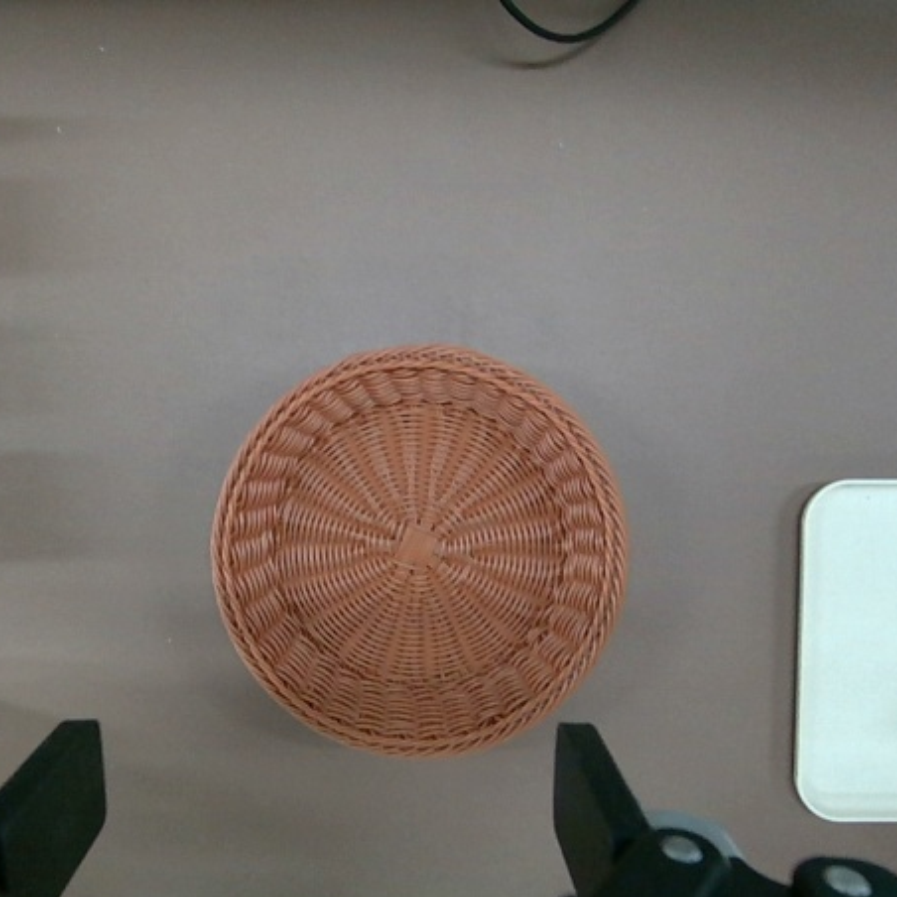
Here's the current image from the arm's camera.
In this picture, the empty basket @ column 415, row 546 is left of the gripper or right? Right
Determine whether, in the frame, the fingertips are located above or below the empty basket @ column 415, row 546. Below
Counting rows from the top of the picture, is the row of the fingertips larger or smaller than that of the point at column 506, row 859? Smaller
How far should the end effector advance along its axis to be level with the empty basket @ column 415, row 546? Roughly 42.1 centimeters
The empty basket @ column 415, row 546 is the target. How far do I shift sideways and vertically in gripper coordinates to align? 3.2 centimeters right / 6.4 centimeters down
